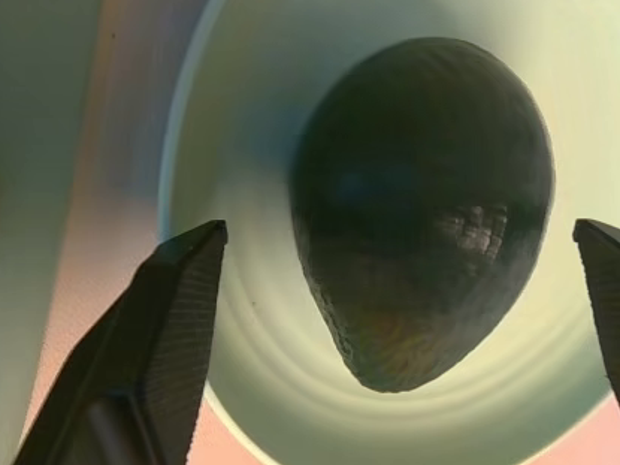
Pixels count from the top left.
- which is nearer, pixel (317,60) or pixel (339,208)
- pixel (339,208)
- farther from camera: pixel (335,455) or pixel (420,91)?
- pixel (335,455)
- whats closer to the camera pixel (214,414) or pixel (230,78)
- pixel (230,78)
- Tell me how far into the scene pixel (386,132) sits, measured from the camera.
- 4.3 inches
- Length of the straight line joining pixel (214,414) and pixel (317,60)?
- 3.6 inches
